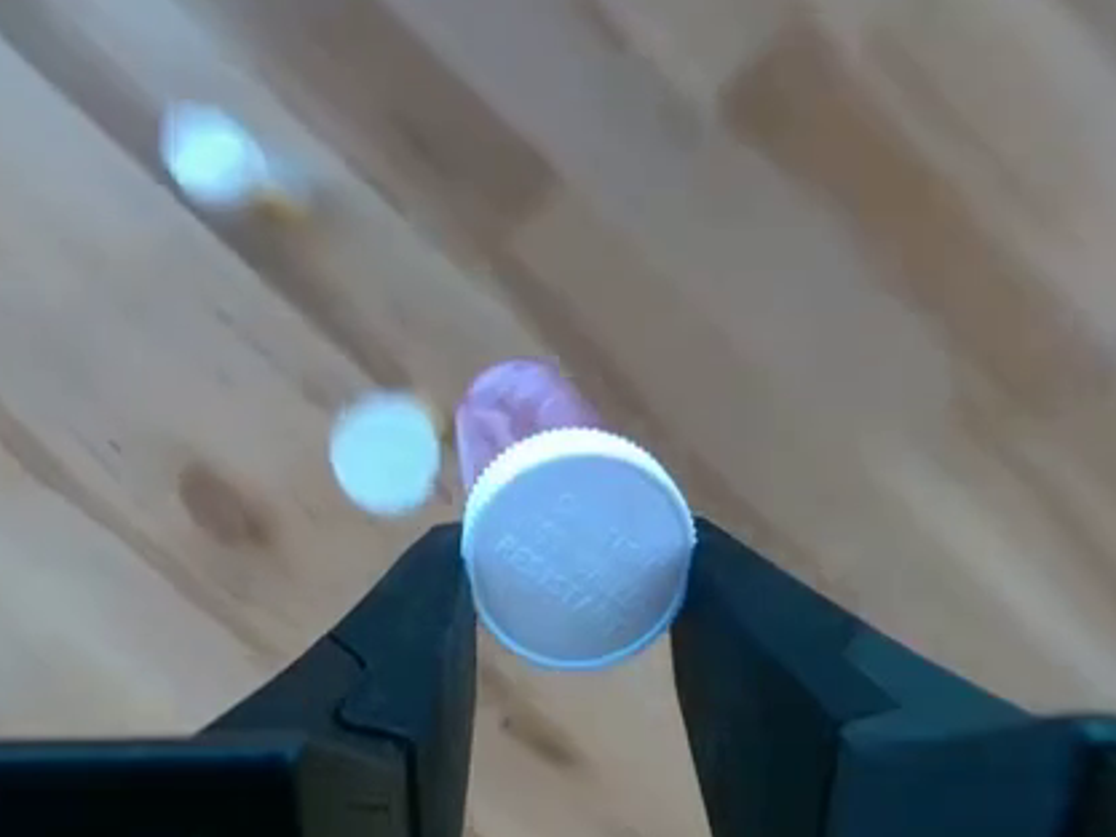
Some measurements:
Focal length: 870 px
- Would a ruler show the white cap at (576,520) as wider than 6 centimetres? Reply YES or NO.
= NO.
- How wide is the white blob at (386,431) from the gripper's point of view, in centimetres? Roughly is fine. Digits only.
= 3
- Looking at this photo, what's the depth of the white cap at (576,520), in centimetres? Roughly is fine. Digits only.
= 9
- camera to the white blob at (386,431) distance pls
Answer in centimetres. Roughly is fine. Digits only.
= 22
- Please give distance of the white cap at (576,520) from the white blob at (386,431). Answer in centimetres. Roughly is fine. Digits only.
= 13
